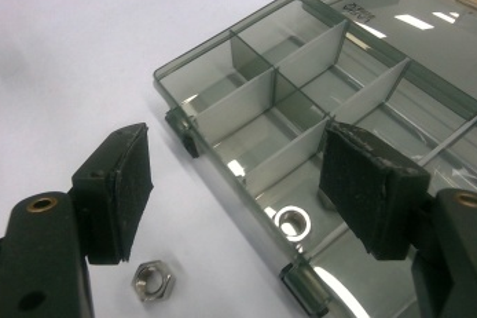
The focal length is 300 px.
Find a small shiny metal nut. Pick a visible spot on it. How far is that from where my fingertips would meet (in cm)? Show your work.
Where the fingertips would meet: at (238, 170), depth ≈ 11.2 cm
Small shiny metal nut: at (154, 271), depth ≈ 17.7 cm
Forward = object depth - fingertip depth = 17.7 - 11.2 = 6.5 cm
Right of the fingertips ≈ -4.5 cm
Down from the fingertips ≈ 6.4 cm
Distance = √(forward² + right² + down²) = √(6.5² + (-4.5)² + 6.4²) = 10.2 cm
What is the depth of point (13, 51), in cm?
29.4
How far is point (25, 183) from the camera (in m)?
0.22
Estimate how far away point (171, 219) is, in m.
0.19
